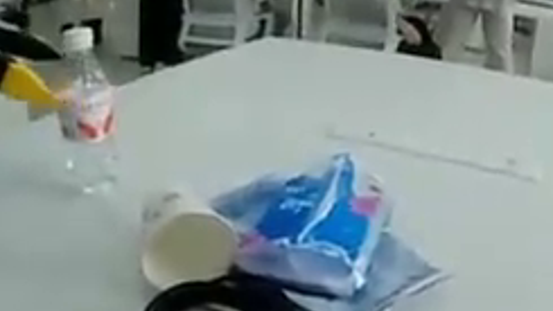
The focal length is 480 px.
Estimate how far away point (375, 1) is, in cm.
257.8
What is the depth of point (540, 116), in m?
0.809
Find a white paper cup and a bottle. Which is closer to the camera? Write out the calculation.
White paper cup: at (188, 244), depth ~ 35.2 cm
Bottle: at (86, 104), depth ~ 43.8 cm
Compare the depths: 35.2 < 43.8
Closer to the camera: white paper cup
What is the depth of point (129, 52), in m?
4.363
